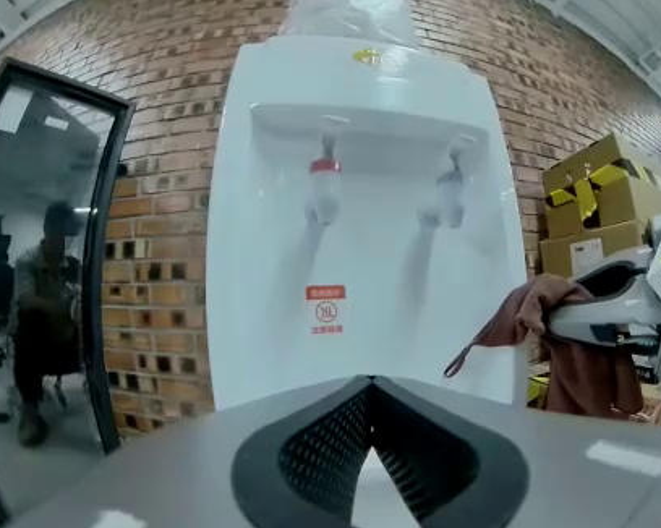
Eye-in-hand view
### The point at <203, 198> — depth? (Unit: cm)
It's about 60.6 centimetres away.

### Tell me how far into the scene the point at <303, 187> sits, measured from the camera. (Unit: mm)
The camera is 223 millimetres from the point at <303, 187>.

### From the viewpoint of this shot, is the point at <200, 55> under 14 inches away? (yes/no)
No.

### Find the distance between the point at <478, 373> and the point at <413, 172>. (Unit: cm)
Roughly 22.2 centimetres.

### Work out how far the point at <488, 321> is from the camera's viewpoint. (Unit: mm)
215 millimetres or so.

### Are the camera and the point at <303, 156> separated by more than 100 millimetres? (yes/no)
Yes.

